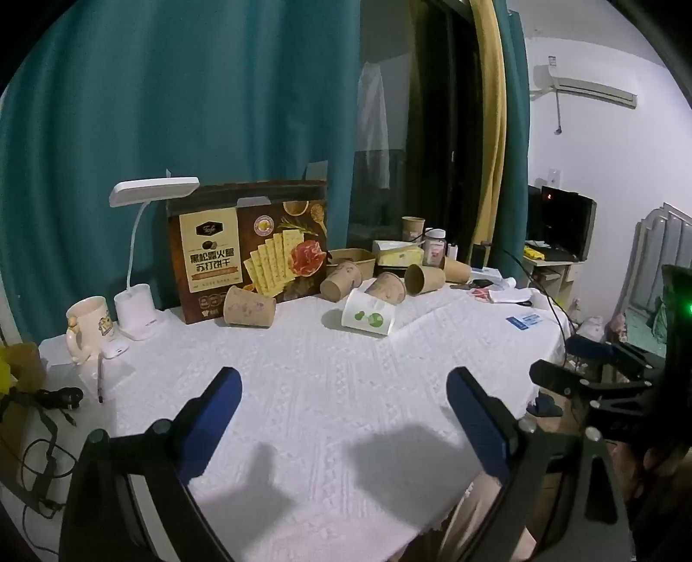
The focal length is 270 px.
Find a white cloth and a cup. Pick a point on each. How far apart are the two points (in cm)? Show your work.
White cloth: pixel (344, 451), depth ≈ 25.4 cm
Cup: pixel (388, 287), depth ≈ 52.1 cm
Offset across the image ≈ 20.3 cm
Depth offset = 52.1 - 25.4 = 26.7 cm
Distance = sqrt(offset across the image^2 + depth offset^2) = sqrt(20.3^2 + 26.7^2) = 33.5 cm
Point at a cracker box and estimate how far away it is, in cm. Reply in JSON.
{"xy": [267, 248], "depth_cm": 51.3}
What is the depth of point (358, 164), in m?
1.496
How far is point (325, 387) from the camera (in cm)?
34.7
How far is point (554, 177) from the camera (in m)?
1.406
